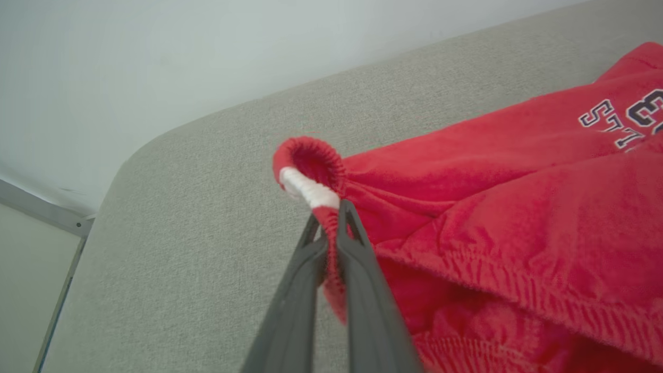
Checking: how far is the spot at (204, 168) from my camera right now? -> 0.260 m.
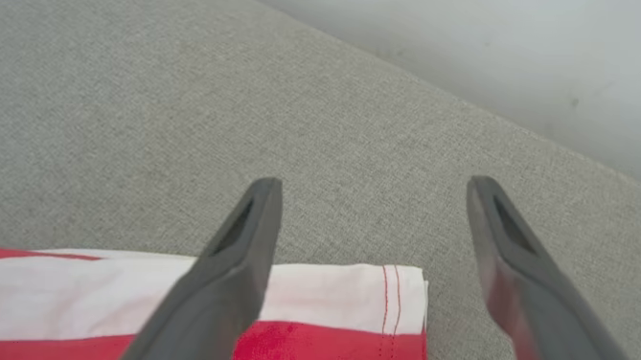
Checking: how far is the spot at (166, 234) from my camera right now? -> 0.235 m.
